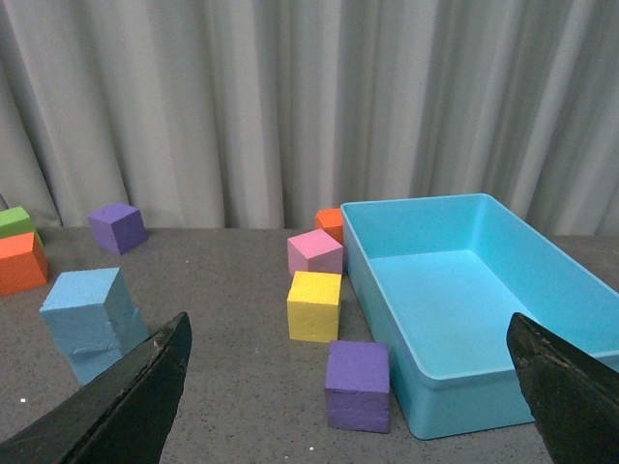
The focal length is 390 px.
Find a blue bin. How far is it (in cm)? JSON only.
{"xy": [443, 268], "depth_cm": 58.5}
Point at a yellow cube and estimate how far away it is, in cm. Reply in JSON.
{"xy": [314, 290], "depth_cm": 43.9}
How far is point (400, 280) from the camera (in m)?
0.559
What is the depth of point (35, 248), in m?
0.553
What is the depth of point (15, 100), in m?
0.614
